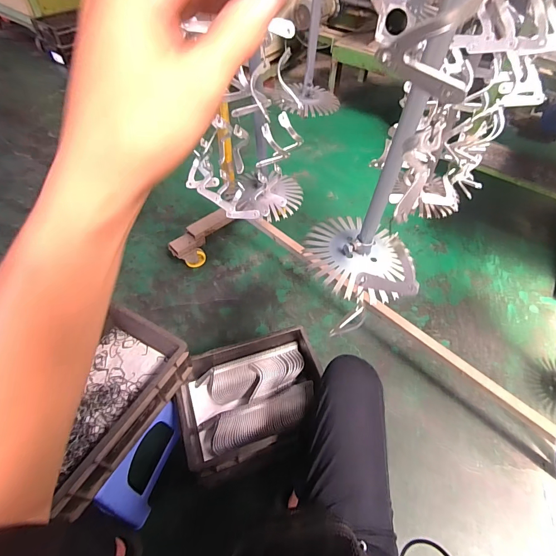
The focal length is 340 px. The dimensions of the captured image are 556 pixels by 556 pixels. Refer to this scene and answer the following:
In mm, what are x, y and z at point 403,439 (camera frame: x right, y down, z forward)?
(351, 449, 947)

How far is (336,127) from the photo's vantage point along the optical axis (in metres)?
2.149

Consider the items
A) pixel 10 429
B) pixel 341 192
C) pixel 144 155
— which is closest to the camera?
pixel 144 155

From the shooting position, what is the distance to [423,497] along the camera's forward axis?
2.873 feet

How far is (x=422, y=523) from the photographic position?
2.781 feet

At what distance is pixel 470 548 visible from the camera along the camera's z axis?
31.05 inches

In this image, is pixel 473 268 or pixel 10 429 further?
pixel 473 268

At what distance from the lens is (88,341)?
0.192 metres

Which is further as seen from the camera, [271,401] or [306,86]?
[306,86]

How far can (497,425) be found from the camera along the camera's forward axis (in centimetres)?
83.3

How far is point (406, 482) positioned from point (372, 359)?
346 millimetres

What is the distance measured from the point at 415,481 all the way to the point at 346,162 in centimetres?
147.8

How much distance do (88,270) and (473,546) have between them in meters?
1.041

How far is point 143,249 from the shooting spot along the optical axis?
137.4 centimetres

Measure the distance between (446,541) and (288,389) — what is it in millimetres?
518

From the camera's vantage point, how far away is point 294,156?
1844 mm

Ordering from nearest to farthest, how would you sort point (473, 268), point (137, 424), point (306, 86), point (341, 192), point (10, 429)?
point (10, 429)
point (137, 424)
point (306, 86)
point (473, 268)
point (341, 192)

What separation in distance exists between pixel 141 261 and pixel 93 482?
85.0cm

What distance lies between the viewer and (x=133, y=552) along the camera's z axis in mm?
756

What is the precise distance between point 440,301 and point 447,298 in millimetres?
33

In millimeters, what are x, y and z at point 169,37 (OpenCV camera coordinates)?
(-44, -97, 140)

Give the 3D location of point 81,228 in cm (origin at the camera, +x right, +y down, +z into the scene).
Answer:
(-8.1, -2.1, 14.5)
